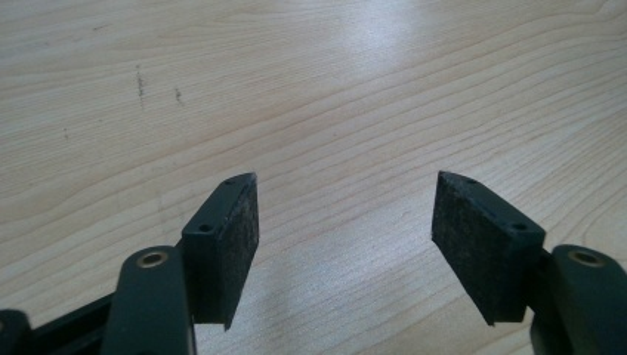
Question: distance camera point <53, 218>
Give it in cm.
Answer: 15.0

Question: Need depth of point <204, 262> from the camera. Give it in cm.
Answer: 6.9

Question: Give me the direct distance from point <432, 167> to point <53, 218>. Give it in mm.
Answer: 184

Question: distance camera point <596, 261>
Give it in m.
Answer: 0.064

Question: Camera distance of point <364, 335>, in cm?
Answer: 12.2

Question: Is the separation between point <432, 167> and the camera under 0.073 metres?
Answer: no

